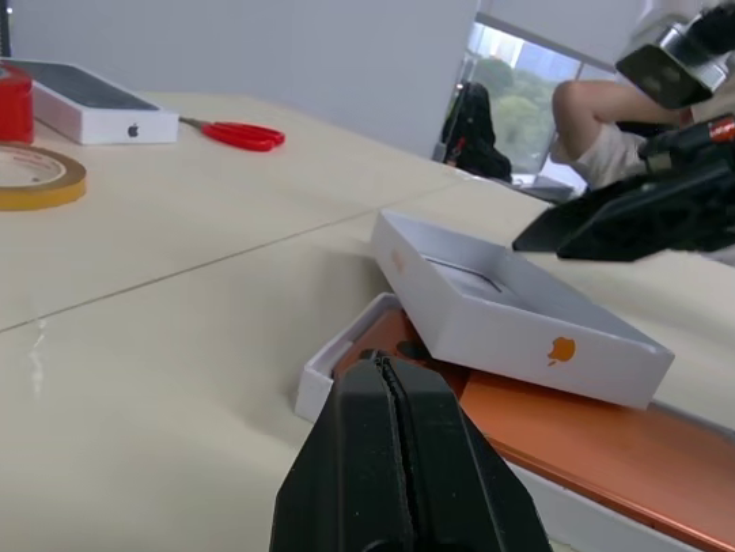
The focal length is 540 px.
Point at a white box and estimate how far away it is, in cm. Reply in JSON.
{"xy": [487, 312], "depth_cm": 19.2}
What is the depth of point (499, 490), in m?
0.065
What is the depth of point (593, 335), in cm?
20.2
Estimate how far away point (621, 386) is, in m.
0.213
